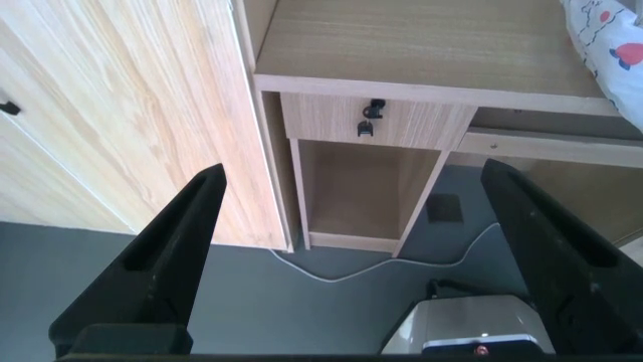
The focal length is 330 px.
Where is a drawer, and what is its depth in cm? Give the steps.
Location: (418, 125)
Edge pixels: (284, 115), (466, 128)
Apparent size = sqrt((466 - 284)^2 + (128 - 115)^2) = 182 px
Actual size ≈ 28.9 cm
Distance from the camera = focal length * actual size / apparent size = 330 * 28.9 / 182 = 52.4 cm
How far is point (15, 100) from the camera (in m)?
0.54
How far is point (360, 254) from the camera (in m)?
1.06
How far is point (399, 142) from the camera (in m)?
0.56
